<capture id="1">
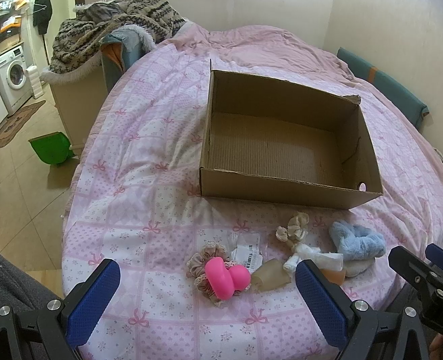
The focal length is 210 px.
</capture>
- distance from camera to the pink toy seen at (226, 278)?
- 0.190 m
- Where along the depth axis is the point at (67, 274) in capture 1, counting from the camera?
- 0.174 m
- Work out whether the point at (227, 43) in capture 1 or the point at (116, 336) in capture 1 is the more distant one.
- the point at (227, 43) in capture 1
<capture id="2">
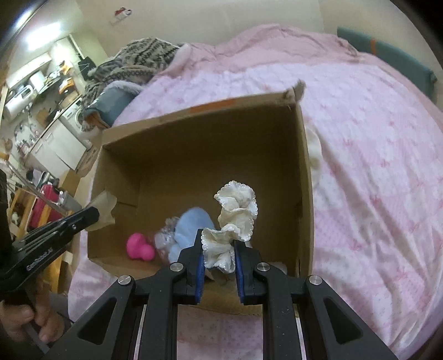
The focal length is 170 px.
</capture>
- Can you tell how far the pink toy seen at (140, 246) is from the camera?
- 0.240 m
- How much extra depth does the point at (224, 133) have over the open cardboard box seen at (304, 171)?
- 0.072 m
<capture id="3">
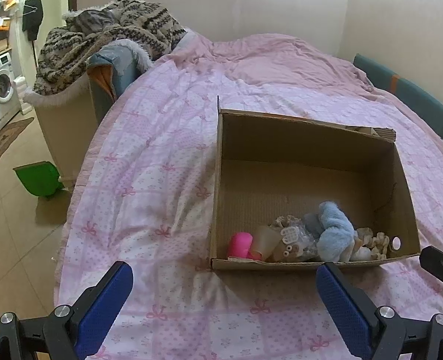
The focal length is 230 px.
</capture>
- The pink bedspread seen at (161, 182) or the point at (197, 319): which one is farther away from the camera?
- the pink bedspread seen at (161, 182)
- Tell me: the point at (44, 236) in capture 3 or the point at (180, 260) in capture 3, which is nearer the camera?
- the point at (180, 260) in capture 3
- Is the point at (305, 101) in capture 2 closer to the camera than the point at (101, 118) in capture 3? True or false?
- true
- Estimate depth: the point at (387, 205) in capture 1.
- 0.358 m
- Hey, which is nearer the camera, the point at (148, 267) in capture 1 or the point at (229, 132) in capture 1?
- the point at (148, 267) in capture 1
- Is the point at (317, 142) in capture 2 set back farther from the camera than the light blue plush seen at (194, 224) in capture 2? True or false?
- true
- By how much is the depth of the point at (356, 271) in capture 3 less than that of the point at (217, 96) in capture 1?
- 0.080 m
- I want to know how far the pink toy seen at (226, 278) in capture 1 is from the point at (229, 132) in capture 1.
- 0.269 m
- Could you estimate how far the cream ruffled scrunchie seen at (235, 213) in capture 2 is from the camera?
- 0.097 m
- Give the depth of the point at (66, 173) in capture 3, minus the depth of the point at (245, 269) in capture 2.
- 0.798 m
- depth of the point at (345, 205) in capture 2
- 0.209 m
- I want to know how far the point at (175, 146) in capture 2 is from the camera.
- 0.232 m
